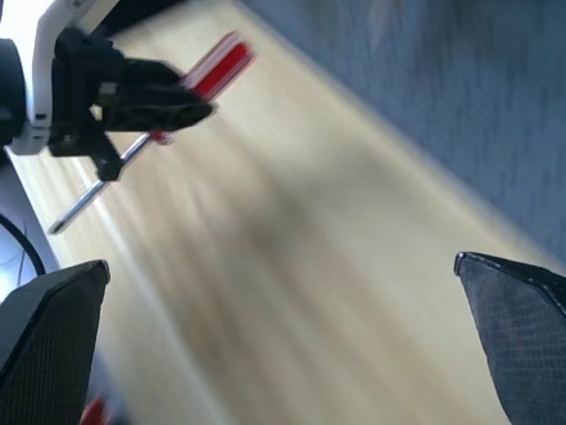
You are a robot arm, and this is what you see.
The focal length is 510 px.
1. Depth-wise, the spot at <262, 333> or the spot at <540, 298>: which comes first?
The spot at <540, 298>
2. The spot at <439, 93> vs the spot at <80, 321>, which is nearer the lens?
The spot at <80, 321>
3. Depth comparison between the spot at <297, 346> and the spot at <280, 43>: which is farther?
The spot at <280, 43>
